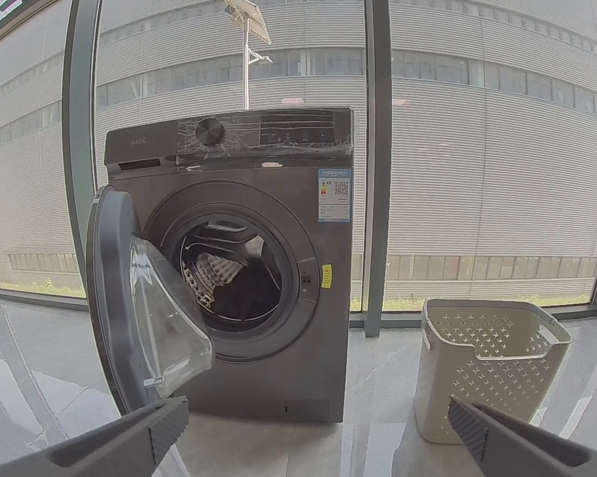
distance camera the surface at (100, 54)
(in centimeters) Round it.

117

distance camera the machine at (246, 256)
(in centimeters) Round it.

66

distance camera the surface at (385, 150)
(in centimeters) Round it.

101

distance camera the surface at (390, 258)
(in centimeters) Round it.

120

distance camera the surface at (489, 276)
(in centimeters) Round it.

119

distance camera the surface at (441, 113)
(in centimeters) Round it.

103

